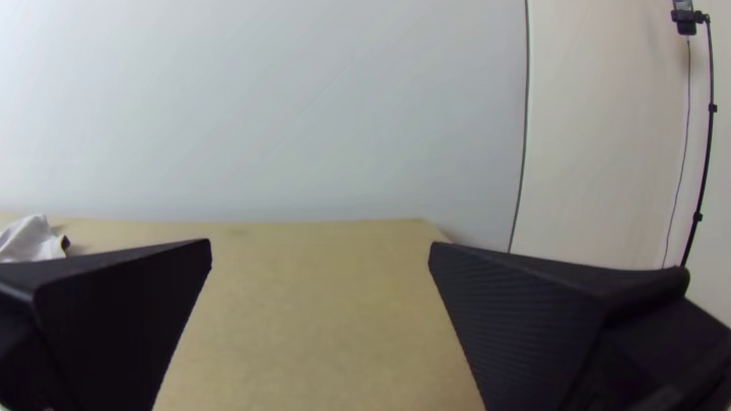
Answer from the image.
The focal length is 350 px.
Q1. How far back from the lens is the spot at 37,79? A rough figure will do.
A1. approx. 39 cm

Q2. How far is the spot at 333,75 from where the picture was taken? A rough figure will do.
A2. approx. 55 cm

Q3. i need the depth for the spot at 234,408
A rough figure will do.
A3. approx. 21 cm

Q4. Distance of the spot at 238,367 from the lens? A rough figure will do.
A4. approx. 25 cm

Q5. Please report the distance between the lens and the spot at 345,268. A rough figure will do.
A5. approx. 43 cm

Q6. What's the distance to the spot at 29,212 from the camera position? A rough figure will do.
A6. approx. 45 cm

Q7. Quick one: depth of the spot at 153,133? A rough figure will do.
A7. approx. 50 cm

